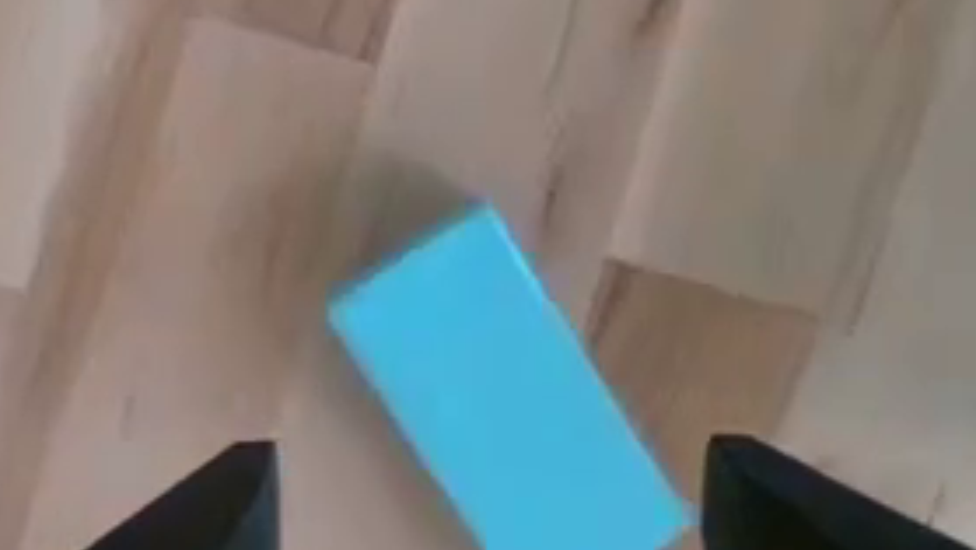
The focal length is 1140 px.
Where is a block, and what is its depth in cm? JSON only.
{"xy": [456, 334], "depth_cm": 17.3}
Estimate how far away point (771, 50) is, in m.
0.186
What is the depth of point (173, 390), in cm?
18.7
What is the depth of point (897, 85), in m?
0.188
